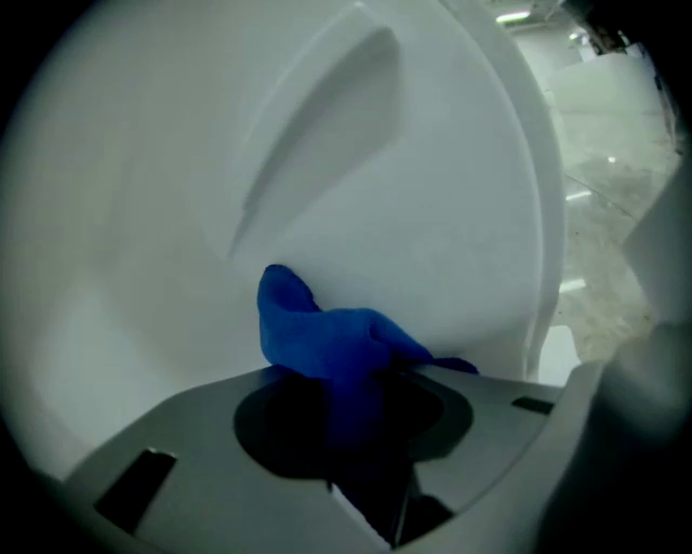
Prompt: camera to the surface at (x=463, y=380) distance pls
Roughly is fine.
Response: Approximately 0.05 meters

